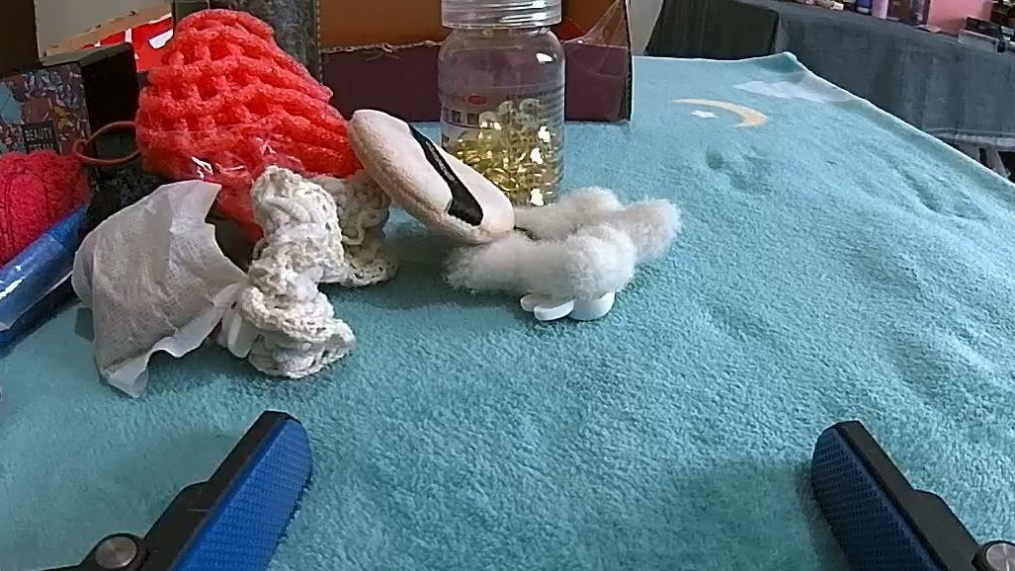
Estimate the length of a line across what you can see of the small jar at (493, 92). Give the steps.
Actual size ≈ 4.2 cm
Endpoints: (439, 92), (563, 92)
Size in the image = 563 - 439 = 124 px
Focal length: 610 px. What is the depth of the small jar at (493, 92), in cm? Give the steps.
Depth = focal length · actual size / size in the image = 610 · 4.2 / 124 = 20.7 cm
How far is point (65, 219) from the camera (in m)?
0.14
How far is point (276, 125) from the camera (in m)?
0.15
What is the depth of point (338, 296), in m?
0.16
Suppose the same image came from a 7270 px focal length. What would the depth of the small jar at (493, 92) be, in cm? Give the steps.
Depth = focal length · actual size / size in the image = 7270 · 4.2 / 124 = 246.2 cm
